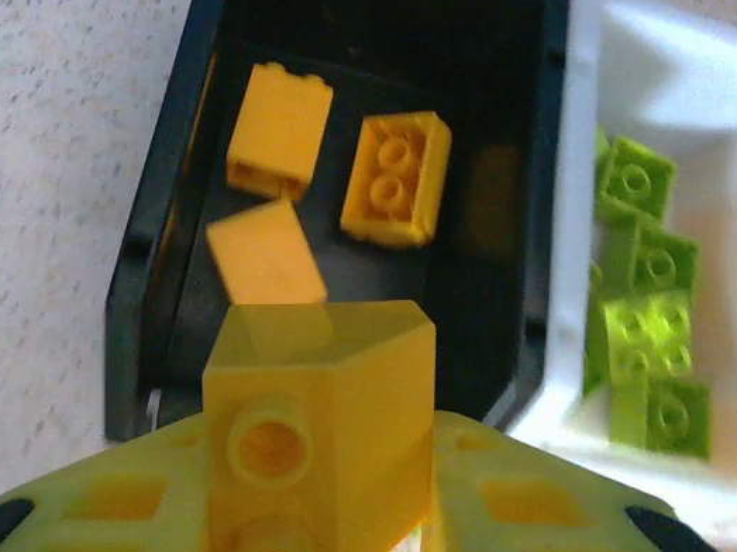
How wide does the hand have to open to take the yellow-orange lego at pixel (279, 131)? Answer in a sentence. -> I'd put it at 31 mm.
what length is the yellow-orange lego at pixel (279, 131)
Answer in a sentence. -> It's about 47 mm long.
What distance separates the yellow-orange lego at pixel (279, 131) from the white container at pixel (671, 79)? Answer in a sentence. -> The distance is about 155 mm.
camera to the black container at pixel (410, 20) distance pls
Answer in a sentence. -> The depth is 206 mm.
